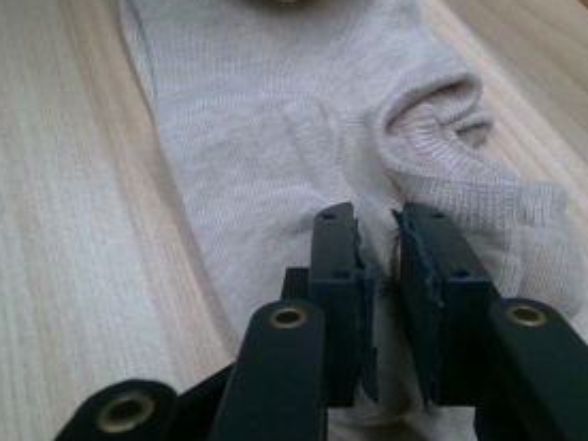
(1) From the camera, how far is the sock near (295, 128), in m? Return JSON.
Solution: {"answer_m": 0.118}
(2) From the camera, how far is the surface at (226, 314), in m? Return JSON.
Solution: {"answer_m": 0.105}
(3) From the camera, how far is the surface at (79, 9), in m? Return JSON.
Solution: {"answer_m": 0.164}
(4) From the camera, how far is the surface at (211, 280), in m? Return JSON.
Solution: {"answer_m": 0.107}
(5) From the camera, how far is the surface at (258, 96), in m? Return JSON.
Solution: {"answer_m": 0.127}
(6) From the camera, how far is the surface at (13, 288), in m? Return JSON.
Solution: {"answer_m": 0.122}
